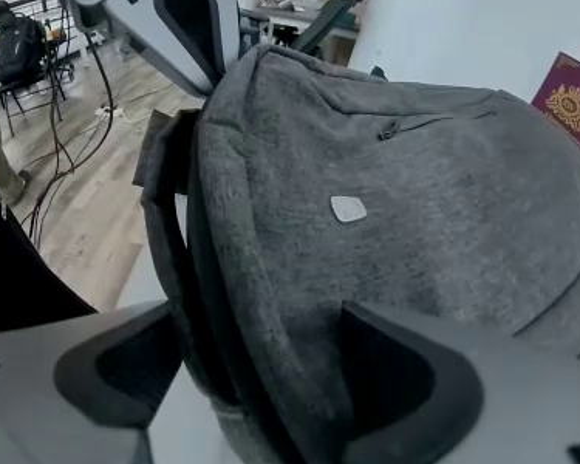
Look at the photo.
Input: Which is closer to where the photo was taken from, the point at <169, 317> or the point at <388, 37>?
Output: The point at <169, 317>.
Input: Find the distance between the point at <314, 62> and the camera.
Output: Around 176 mm.
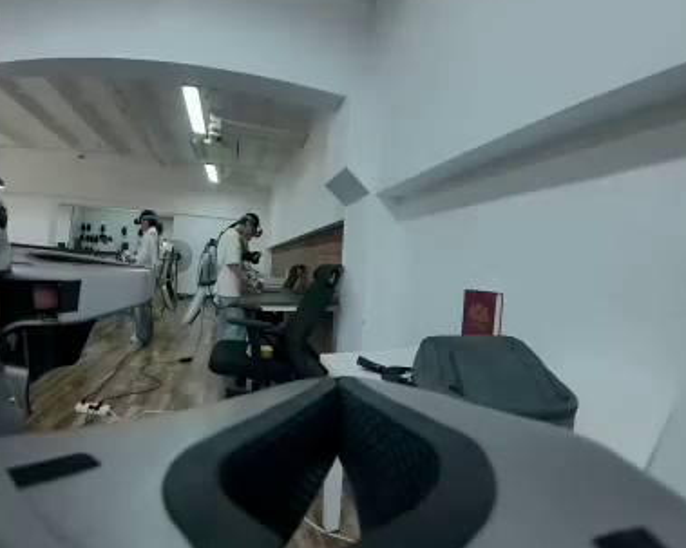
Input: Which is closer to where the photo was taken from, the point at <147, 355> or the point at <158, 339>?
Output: The point at <147, 355>.
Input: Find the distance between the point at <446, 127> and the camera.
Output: Around 1011 mm.
